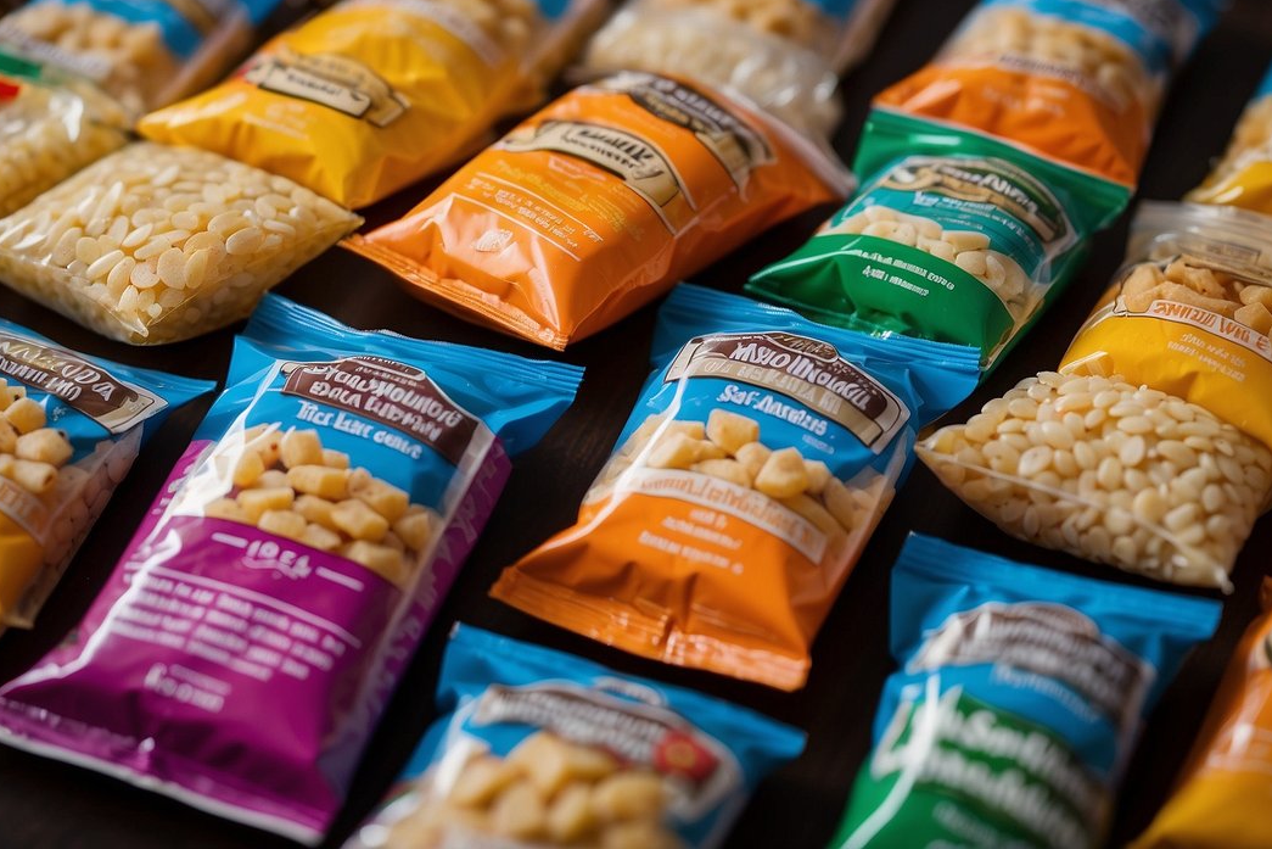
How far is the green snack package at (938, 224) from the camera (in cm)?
77.6
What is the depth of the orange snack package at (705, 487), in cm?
70.8
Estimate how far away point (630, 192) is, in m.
0.79
